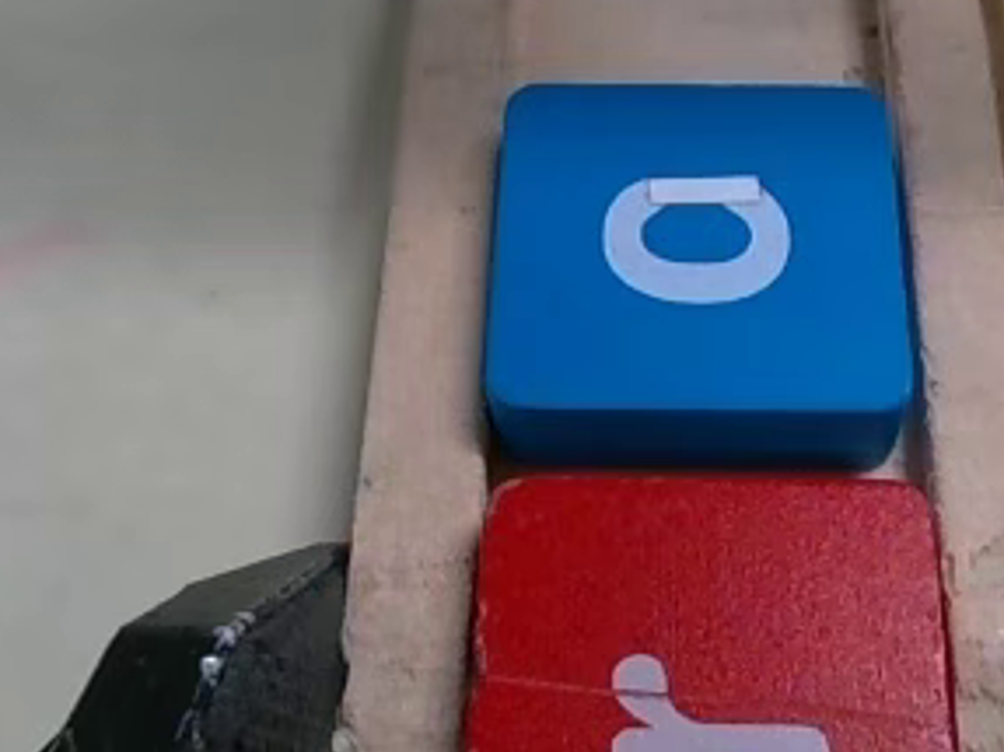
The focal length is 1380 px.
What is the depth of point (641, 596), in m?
0.09
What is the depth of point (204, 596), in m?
0.09
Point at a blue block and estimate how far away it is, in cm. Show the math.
Position in the image: (697, 239)
Edge pixels: (492, 272), (905, 277)
Apparent size = sqrt((905 - 492)^2 + (277 - 272)^2) = 413 px
Actual size: about 3.0 cm
Distance from the camera = focal length * actual size / apparent size = 1380 * 3.0 / 413 = 10.0 cm
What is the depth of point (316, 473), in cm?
10.5
